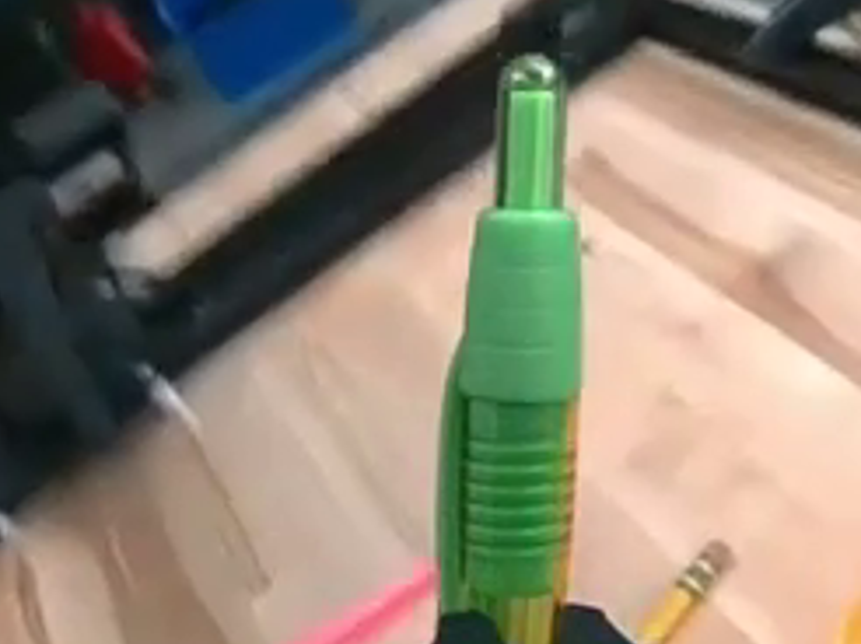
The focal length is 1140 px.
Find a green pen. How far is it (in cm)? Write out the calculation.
Pixel: (512, 355)
Edges: (439, 566), (565, 572)
Size in the image = sqrt((565 - 439)^2 + (572 - 566)^2) = 126 px
True size: about 1.1 cm
Distance from the camera = focal length * true size / size in the image = 1140 * 1.1 / 126 = 10.0 cm
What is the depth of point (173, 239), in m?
0.696
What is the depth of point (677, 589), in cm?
36.4
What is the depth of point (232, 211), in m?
0.686
